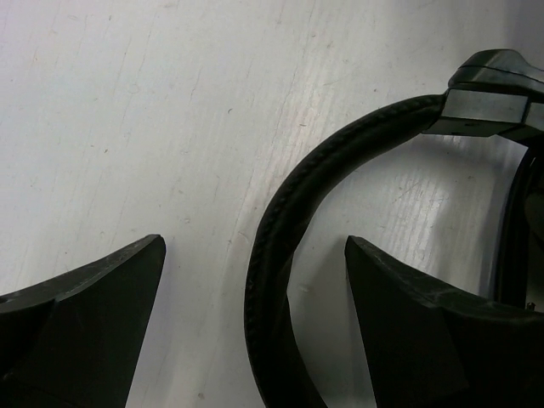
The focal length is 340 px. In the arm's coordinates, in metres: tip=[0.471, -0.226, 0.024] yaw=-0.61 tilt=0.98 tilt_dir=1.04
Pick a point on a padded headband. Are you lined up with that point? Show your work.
Padded headband: at (286, 212)
Going straight down, the gripper lands at: (255, 244)
Offset right in the image ≈ 0.016 m
Offset up in the image ≈ 0.011 m
Image right, in the arm's axes = (cos(yaw), sin(yaw)) = (cos(-0.61), sin(-0.61)) = (0.820, -0.573)
Image up, in the arm's axes = (-sin(yaw), cos(yaw)) = (0.573, 0.820)
Move = offset right · image right + offset up · image up = 0.016 · (0.820, -0.573) + 0.011 · (0.573, 0.820) = (0.019, 0.000) m
New position = tip + move = (0.471, -0.226) + (0.019, 0.000) = (0.490, -0.226) m
Length of the move = √(0.019² + 0.000²) = 0.019 m
Lined up (within 0.02 m)? 0.019 < 0.02, so yes
